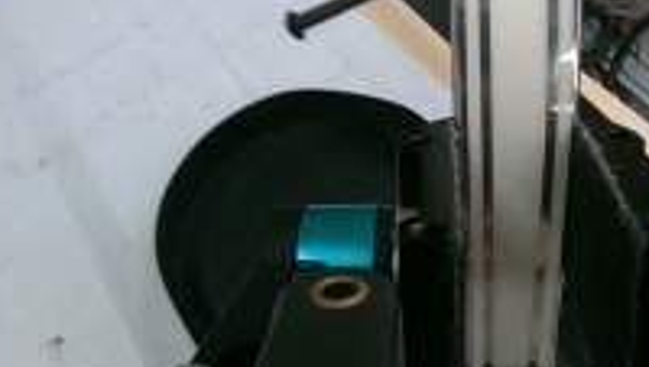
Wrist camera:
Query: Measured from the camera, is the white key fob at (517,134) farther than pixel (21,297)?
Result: nope
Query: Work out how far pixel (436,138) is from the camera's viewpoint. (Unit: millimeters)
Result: 93 millimeters
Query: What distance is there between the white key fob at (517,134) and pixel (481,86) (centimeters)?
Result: 0.8 centimeters
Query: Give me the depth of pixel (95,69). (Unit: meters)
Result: 0.478 meters
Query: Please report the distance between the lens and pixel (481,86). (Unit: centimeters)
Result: 8.8 centimeters
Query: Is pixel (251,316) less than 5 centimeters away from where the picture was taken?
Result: nope
